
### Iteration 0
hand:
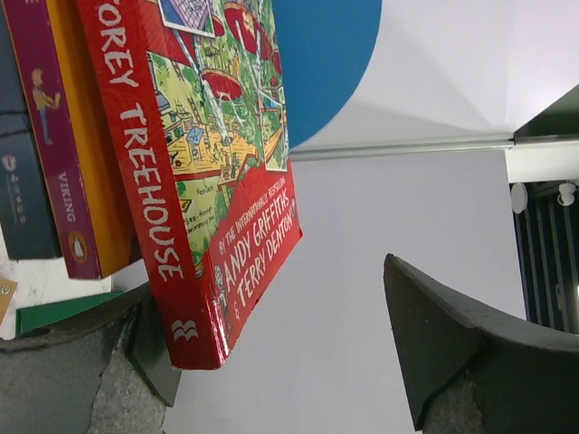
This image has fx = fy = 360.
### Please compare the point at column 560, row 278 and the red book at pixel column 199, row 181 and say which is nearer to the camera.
the red book at pixel column 199, row 181

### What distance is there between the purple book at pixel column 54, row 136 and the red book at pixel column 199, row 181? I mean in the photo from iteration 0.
approximately 39 mm


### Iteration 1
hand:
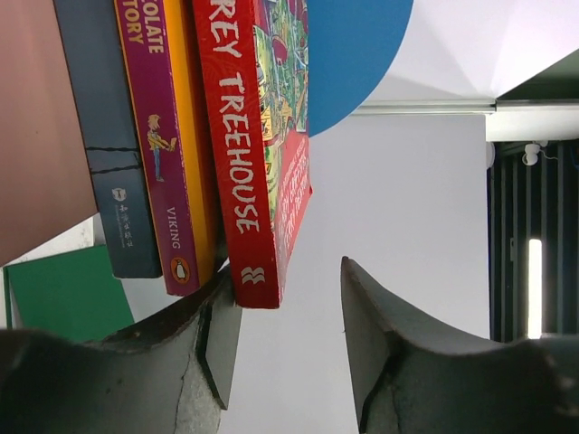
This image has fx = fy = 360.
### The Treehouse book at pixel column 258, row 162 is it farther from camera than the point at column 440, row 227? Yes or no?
no

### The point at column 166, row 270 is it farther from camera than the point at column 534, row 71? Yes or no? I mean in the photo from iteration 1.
no


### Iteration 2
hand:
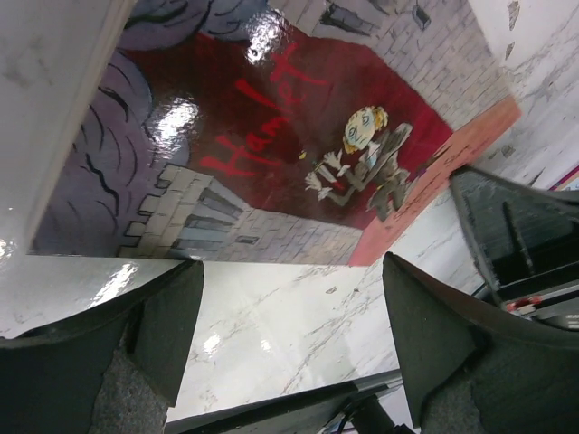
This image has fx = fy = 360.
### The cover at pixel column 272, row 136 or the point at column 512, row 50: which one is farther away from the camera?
the point at column 512, row 50

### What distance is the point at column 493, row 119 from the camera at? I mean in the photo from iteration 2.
approximately 200 mm


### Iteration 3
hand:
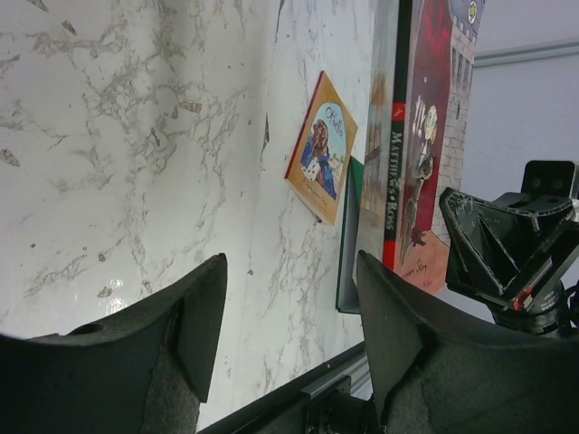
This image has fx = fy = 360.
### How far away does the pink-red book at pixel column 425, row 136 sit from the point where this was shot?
approximately 184 mm

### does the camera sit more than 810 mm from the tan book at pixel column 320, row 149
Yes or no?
no

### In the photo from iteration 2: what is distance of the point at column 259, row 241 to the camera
approximately 161 mm

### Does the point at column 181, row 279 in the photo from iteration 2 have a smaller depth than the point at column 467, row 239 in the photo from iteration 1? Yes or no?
yes

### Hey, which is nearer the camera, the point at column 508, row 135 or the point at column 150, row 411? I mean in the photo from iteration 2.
the point at column 150, row 411

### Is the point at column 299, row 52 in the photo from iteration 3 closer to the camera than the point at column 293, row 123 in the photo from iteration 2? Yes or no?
no

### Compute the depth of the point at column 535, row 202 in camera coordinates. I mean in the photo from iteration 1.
approximately 2251 mm

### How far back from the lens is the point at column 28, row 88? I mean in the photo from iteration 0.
approximately 91 mm

